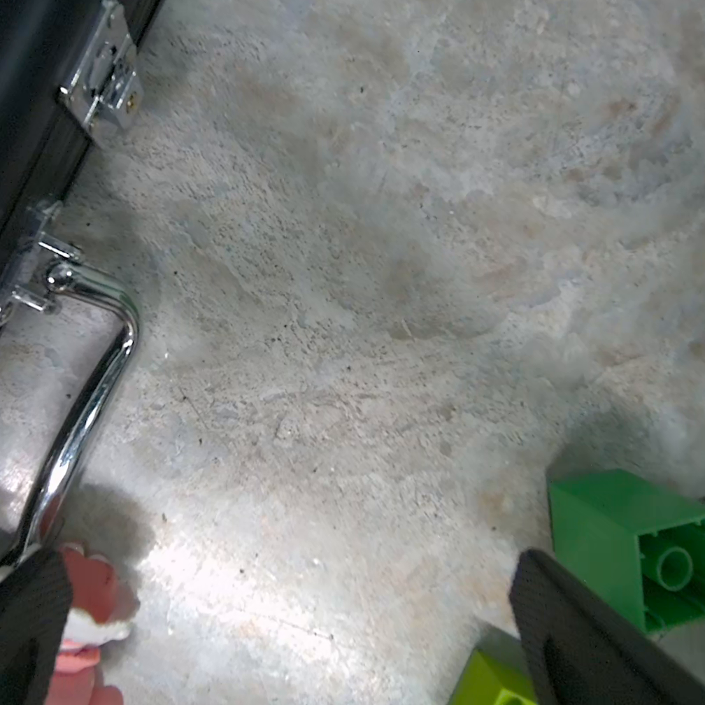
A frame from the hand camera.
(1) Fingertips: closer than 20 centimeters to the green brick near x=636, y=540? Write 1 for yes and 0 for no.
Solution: 1
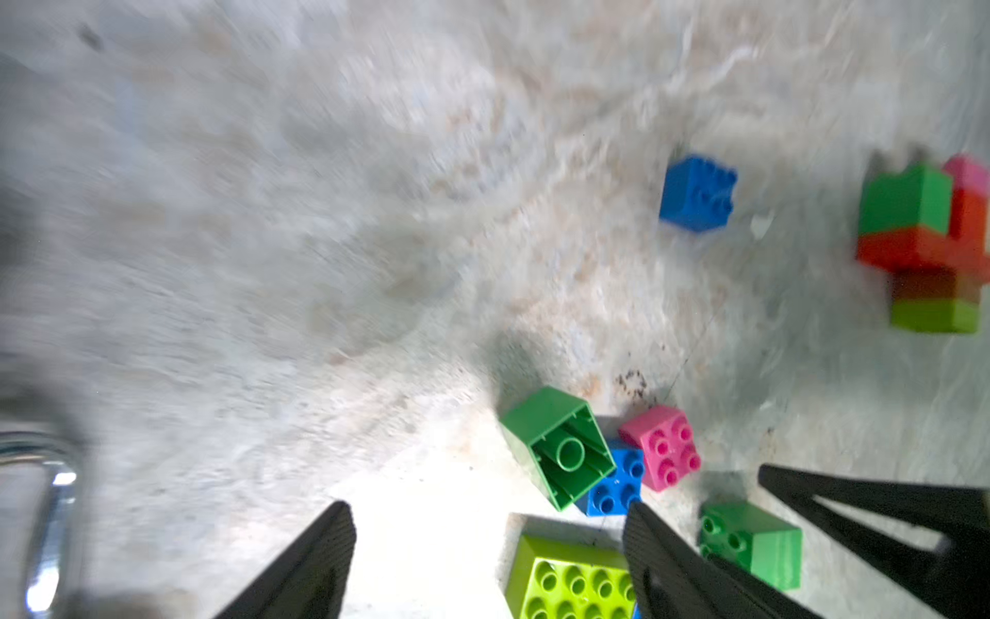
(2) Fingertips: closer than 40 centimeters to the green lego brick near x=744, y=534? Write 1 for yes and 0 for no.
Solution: 1
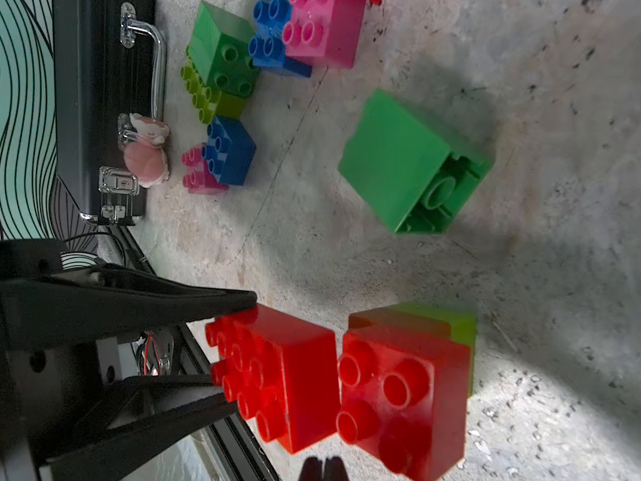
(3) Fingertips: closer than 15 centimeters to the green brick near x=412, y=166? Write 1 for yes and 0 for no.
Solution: 1
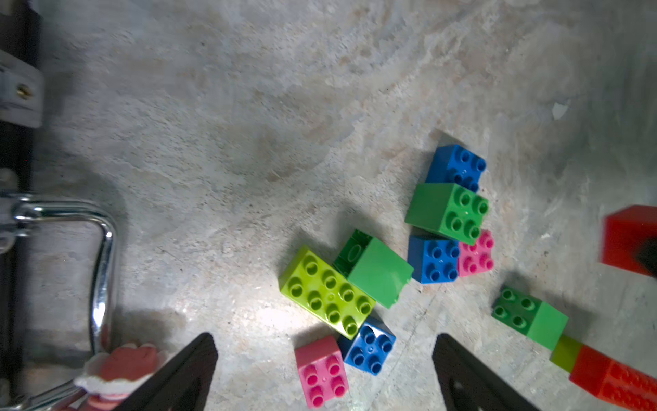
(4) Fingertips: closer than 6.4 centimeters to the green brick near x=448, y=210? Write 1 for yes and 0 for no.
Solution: 0
